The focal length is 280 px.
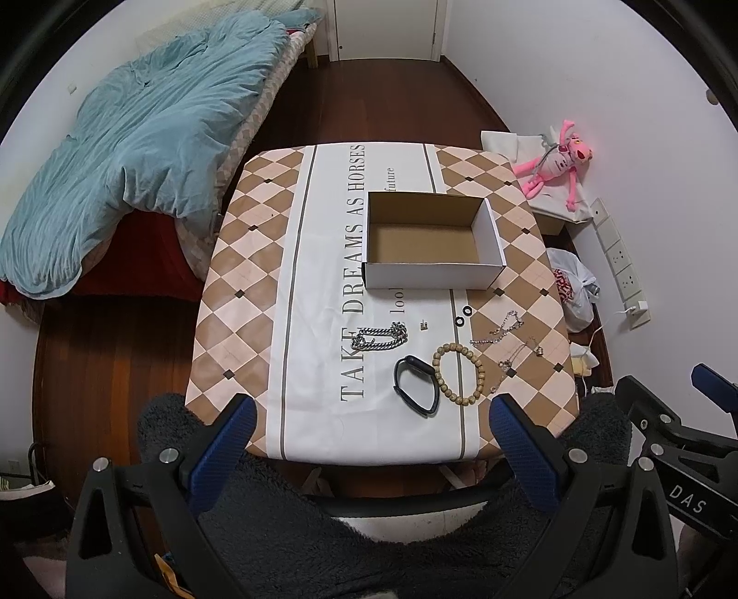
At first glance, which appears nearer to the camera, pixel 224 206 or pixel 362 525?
pixel 362 525

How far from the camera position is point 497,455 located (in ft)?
1.052

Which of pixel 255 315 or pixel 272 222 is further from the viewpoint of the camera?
pixel 272 222

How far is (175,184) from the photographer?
1.246 ft

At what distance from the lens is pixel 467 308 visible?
0.381m

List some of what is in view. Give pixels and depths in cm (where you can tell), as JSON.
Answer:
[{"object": "printed tablecloth", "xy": [258, 258], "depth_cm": 41.3}, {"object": "wooden bead bracelet", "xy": [459, 374]}]

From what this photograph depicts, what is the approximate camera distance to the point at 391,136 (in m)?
1.198

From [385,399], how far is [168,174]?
523mm

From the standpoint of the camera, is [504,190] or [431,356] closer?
[431,356]

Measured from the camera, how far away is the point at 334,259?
1.349 feet

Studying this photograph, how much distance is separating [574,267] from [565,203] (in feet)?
0.825

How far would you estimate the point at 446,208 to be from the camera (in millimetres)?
398

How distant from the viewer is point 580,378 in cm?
72.1

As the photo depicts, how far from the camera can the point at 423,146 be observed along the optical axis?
0.513m

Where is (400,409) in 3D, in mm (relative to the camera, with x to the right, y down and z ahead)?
(37, 119, 335)

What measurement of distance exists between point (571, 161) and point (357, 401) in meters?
1.011

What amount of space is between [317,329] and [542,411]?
336 millimetres

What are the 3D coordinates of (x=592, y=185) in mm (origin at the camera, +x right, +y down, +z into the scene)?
(769, -444, 684)
